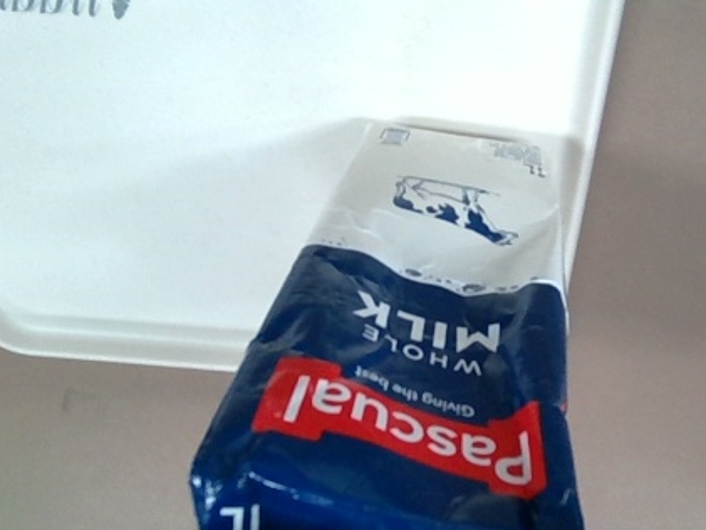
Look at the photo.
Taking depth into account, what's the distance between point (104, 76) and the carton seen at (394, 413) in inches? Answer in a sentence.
distance from point (104, 76) to the carton seen at (394, 413) is roughly 9.1 inches
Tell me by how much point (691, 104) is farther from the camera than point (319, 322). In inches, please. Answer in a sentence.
With point (319, 322) set to zero depth, point (691, 104) sits at 4.6 inches.
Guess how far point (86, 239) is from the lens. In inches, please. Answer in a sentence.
The z-distance from the camera to point (86, 239) is 13.3 inches.
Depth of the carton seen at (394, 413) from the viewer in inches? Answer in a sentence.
The distance between the lens and the carton seen at (394, 413) is 4.9 inches.
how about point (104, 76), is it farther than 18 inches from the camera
no
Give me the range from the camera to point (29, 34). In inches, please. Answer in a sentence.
The range from the camera to point (29, 34) is 11.6 inches.
